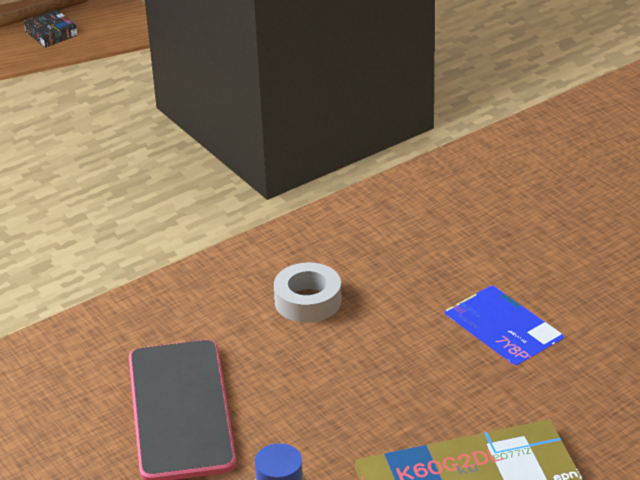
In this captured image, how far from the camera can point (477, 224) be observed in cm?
145.0

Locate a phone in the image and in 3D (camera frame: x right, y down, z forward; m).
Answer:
(181, 411), at (-0.104, 0.129, 1.260)

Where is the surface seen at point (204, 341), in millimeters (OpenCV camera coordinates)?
(-91, 80, 1324)

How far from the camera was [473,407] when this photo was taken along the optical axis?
1.265 metres

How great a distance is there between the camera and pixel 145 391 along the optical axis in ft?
4.197

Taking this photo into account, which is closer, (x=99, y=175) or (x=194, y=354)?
(x=194, y=354)

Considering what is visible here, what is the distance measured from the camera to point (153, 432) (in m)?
1.243

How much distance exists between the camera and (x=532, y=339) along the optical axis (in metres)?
1.324

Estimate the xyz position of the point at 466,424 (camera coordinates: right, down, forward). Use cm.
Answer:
(11.0, 13.8, 125.0)

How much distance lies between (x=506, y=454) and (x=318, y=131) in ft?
5.553

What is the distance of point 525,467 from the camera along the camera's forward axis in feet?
3.935

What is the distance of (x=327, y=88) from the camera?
2825 mm

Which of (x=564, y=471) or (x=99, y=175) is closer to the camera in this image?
(x=564, y=471)

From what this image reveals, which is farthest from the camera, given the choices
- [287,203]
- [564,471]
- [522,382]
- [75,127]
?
[75,127]

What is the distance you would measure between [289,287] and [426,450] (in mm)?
218

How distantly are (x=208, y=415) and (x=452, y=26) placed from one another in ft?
7.144

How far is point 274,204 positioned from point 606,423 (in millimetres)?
1658

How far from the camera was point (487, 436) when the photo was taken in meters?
1.226

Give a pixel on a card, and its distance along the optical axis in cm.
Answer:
(504,325), 133.9 cm
